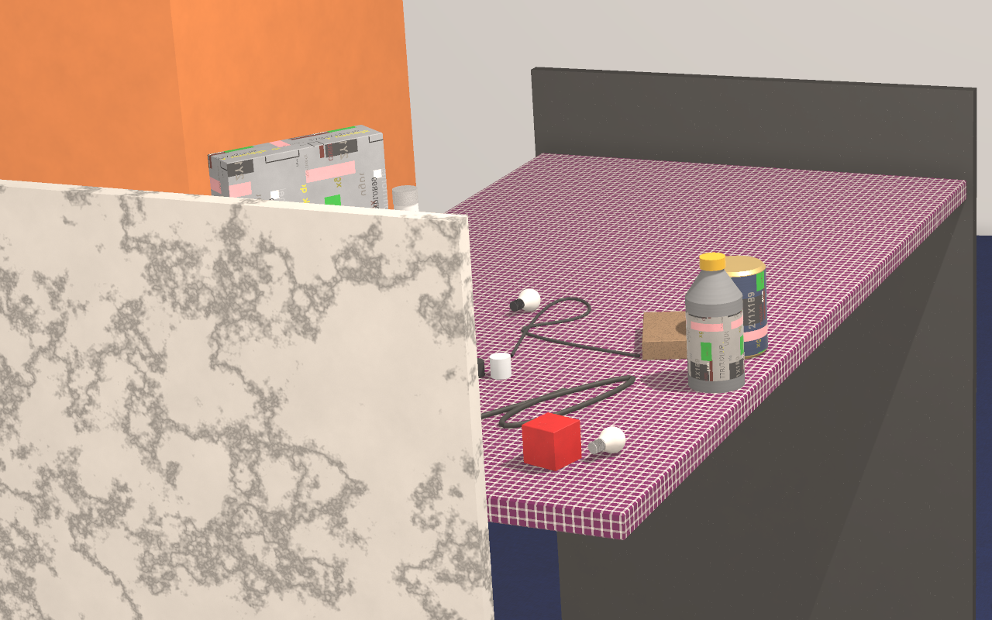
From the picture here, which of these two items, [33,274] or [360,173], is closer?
[33,274]

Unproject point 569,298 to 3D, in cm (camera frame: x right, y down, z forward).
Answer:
(9.5, -1.5, 318.9)

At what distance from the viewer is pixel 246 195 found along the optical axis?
283.8cm

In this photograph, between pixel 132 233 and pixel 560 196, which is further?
pixel 560 196

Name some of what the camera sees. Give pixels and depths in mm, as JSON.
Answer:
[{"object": "cap", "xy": [501, 366], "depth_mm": 2914}, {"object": "block", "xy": [552, 441], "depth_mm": 2625}]

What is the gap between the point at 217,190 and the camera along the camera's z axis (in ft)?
9.373

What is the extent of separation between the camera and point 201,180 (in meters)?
3.732

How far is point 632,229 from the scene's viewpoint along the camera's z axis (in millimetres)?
3478

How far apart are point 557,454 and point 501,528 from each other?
2015mm

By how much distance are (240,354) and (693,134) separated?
1.672 metres

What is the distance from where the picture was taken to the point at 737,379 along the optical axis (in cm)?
283.6

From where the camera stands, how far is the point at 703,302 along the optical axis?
2.802 meters

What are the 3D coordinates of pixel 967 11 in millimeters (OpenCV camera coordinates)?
(1161, -736, 6040)

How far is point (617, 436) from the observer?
2660 mm

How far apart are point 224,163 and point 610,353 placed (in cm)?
52.8

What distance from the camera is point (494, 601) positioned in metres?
4.326

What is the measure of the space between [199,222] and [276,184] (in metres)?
0.649

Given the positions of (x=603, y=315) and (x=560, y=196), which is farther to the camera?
(x=560, y=196)
